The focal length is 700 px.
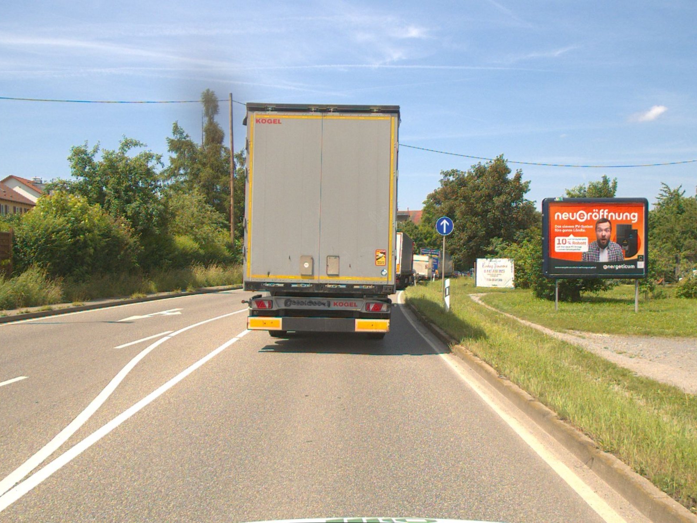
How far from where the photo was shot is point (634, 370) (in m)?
12.7

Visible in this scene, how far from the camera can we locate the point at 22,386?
8.39 m

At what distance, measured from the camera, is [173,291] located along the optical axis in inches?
1230

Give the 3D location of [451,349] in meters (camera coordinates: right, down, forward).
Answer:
(1.85, 1.51, 12.67)

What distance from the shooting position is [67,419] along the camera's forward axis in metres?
6.76

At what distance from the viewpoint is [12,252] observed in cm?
2082

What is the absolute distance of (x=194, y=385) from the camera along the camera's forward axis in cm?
860

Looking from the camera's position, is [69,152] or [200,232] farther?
[200,232]

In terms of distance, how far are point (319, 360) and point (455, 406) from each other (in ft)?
12.2

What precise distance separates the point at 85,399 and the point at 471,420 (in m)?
4.16

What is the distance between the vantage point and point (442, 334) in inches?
571

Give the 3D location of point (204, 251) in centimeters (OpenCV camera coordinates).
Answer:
(-803, -53, 3922)

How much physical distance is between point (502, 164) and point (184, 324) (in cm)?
3658

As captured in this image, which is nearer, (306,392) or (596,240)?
(306,392)

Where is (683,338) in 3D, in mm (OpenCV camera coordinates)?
(9138, 2015, 19259)

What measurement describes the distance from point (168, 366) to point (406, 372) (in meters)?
3.54

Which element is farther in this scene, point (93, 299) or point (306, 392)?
point (93, 299)

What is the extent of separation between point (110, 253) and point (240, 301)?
5.17 m

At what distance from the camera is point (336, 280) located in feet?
38.0

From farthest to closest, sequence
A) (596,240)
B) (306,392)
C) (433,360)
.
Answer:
(596,240)
(433,360)
(306,392)

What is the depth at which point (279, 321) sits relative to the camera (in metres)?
11.7

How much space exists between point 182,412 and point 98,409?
33.9 inches

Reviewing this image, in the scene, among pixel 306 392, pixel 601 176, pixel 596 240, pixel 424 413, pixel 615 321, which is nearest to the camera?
pixel 424 413
